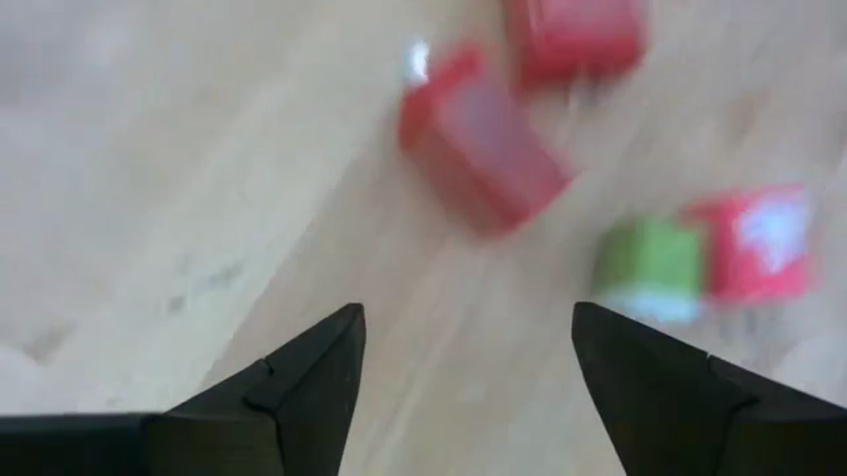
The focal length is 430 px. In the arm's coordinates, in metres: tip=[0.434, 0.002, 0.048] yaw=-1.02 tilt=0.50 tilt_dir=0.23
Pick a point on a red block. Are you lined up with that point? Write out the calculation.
Red block: pixel (471, 143)
Going straight down, the gripper lands at: (431, 310)
Error right in the picture ≈ 0.008 m
Error up in the picture ≈ 0.054 m
Picture right, in the arm's axes = (cos(yaw), sin(yaw)) = (cos(-1.02), sin(-1.02)) = (0.523, -0.852)
Picture up, in the arm's axes = (-sin(yaw), cos(yaw)) = (0.852, 0.523)
Move = error right × picture right + error up × picture up = 0.008 × (0.523, -0.852) + 0.054 × (0.852, 0.523) = (0.050, 0.021) m
New position = tip + move = (0.434, 0.002) + (0.050, 0.021) = (0.484, 0.023) m
Length of the move = √(0.050² + 0.021²) = 0.054 m
Lined up (within 0.02 m)? 0.054 ≥ 0.02, so no
